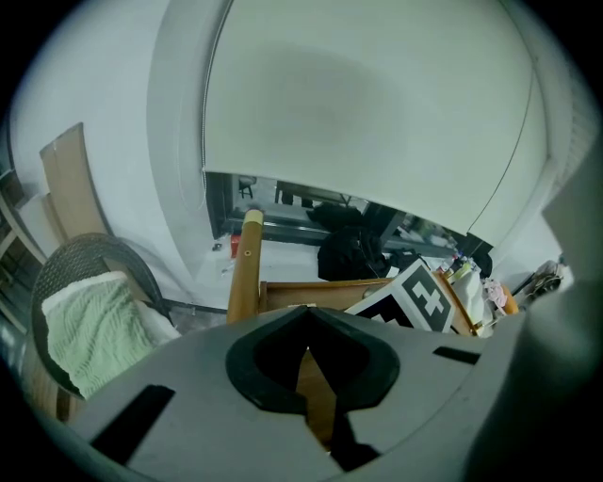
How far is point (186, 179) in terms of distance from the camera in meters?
0.34

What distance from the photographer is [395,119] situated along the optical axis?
333mm

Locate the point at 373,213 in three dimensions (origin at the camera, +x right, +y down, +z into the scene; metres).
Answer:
(0.426, -0.161, 0.824)

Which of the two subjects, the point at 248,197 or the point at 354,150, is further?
the point at 248,197

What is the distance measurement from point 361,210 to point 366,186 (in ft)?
1.63

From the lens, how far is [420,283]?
0.10 m

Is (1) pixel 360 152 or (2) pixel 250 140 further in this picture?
(1) pixel 360 152

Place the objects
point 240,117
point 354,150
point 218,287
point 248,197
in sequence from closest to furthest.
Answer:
point 240,117, point 354,150, point 218,287, point 248,197

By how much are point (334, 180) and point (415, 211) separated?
0.46m

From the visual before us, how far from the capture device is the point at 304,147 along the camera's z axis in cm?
39.5

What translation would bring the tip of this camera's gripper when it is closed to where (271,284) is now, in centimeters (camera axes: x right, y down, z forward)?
(-6.8, 3.1, 14.2)

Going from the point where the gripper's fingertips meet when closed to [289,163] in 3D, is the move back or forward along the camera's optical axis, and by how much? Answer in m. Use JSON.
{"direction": "forward", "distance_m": 0.314}

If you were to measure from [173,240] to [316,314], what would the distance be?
0.47 metres

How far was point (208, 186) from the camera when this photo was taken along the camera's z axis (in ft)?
1.57

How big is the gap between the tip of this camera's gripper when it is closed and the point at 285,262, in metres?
0.57

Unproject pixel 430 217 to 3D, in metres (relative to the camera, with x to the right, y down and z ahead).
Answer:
(0.678, -0.115, 0.620)

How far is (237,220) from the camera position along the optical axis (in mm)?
720

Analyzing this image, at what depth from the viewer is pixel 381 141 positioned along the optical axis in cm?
38.6

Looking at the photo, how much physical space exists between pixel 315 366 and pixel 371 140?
0.60 m

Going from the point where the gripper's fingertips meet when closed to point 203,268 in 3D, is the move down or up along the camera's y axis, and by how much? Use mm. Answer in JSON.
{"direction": "down", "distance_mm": 72}

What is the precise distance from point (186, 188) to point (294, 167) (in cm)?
34.9

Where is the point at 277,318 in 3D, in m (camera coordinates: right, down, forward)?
(-0.016, 0.048, 0.078)

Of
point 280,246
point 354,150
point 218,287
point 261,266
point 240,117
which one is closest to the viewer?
point 240,117

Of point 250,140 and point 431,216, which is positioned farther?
point 431,216

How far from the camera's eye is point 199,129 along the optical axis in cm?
31.1

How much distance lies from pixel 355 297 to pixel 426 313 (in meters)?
0.22

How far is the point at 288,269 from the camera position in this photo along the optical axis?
2.096 ft
